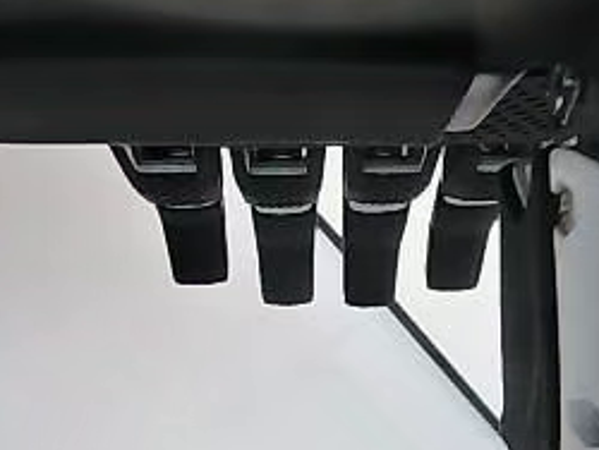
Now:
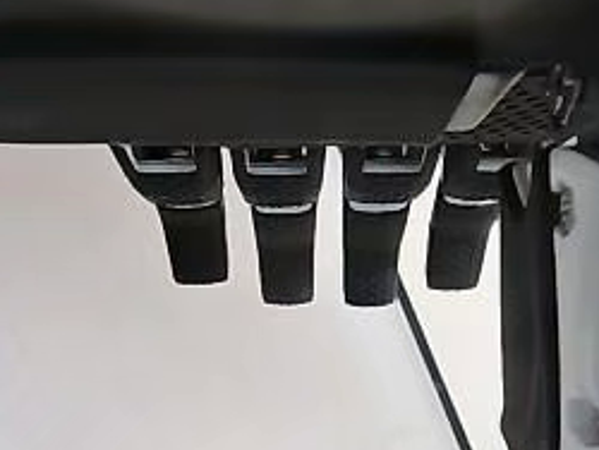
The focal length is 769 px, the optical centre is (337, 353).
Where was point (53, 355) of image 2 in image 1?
out of view
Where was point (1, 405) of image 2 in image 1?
out of view
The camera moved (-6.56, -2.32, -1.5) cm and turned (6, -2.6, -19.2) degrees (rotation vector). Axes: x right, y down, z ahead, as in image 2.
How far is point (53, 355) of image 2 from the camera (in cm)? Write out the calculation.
Same point in image 1: out of view, so can't triangulate
Depth by eye ≈ 83.8 cm
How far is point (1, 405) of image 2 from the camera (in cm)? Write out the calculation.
Same point in image 1: out of view, so can't triangulate
Depth by eye ≈ 76.1 cm
